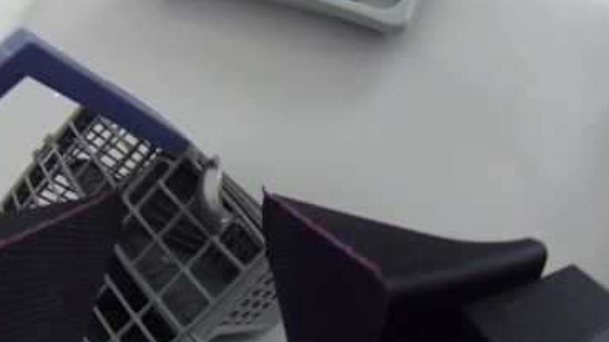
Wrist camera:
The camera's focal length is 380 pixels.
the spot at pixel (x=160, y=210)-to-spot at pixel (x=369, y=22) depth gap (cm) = 11.9
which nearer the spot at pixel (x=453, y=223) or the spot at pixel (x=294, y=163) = spot at pixel (x=453, y=223)
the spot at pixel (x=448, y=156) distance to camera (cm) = 25.4
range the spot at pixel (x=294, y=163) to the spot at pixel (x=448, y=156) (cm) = 11.3
